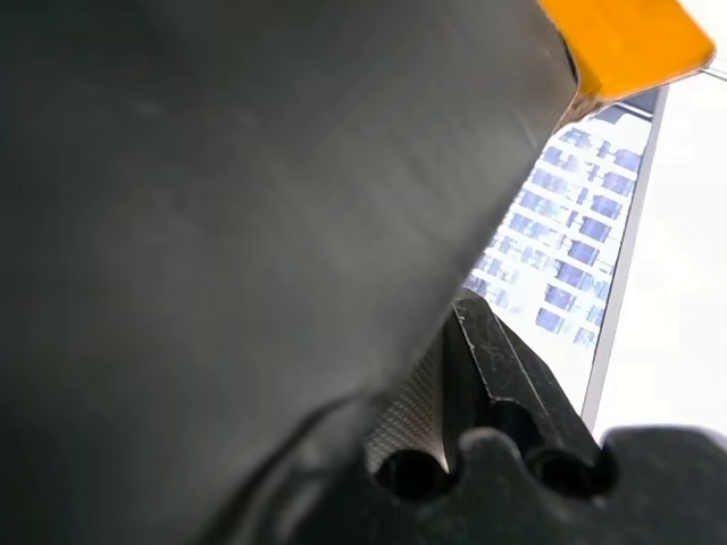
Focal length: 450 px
Question: Please report the distance between the lens and the spot at pixel (186, 271). Report lengths in inches.
Answer: 2.7 inches.

Question: In this photo, does the spot at pixel (392, 312) lie less than 6 inches from the point the shot was taken from?
Answer: Yes.

Question: Looking at this photo, what's the depth of the spot at pixel (170, 147), in inches?
Answer: 2.8 inches.

